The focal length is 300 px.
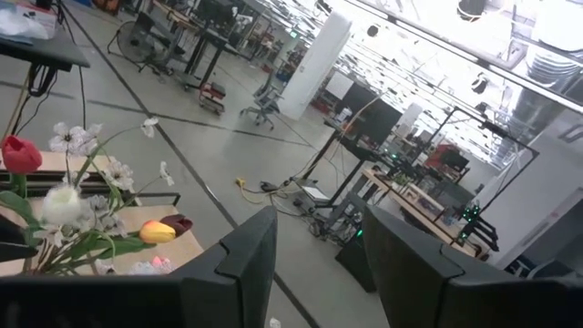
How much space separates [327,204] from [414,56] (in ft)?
7.96

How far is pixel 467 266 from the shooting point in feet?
0.21

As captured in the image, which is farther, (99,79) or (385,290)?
(99,79)

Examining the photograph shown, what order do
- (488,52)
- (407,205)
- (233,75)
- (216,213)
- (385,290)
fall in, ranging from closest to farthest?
(385,290)
(216,213)
(407,205)
(488,52)
(233,75)

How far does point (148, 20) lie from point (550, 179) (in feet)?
18.67

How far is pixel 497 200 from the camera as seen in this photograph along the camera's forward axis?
10.470 feet

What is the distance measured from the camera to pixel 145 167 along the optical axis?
2.47 m

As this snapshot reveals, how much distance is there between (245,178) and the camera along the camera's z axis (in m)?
3.28

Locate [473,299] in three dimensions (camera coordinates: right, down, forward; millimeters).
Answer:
(32, 23, 51)

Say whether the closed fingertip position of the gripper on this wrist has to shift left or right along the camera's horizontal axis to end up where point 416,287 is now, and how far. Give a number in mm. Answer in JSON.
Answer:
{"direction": "right", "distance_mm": 19}

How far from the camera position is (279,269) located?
237.3 cm

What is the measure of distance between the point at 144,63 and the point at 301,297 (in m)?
4.03

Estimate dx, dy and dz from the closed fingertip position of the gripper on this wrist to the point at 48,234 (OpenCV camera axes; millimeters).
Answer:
(-315, 68, 256)

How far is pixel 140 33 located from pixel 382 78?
11.847 ft

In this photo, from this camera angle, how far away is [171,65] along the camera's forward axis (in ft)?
15.57

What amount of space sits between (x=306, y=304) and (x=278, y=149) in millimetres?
2729

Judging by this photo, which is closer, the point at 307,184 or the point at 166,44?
the point at 307,184

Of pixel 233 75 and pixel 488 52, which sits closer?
pixel 488 52

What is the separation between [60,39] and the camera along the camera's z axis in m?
1.07

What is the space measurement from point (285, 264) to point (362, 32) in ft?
11.58

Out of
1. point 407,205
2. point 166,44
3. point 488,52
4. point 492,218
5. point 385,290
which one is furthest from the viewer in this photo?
point 166,44

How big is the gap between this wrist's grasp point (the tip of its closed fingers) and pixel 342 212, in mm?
3179

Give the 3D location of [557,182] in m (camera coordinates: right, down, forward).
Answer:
(2.728, 0.176, 3.016)

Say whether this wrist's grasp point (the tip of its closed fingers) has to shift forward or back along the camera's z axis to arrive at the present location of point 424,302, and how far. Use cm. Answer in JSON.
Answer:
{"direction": "back", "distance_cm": 4.3}

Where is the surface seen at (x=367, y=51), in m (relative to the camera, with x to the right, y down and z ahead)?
(1.111, -1.682, 4.347)

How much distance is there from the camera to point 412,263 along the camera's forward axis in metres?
0.07

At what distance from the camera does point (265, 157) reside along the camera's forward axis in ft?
13.37
